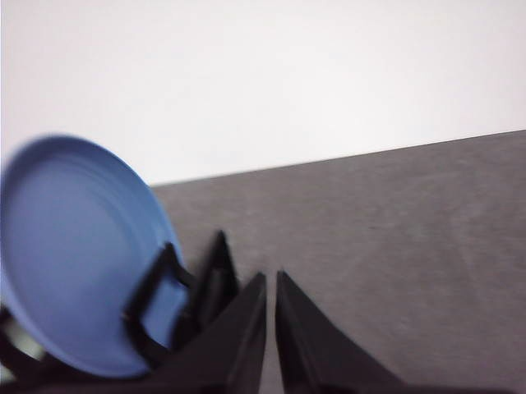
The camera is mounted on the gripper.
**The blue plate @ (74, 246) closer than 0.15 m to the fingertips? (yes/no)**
No

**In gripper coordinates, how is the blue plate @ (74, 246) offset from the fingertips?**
Left 0.162 m / down 0.079 m / forward 0.169 m

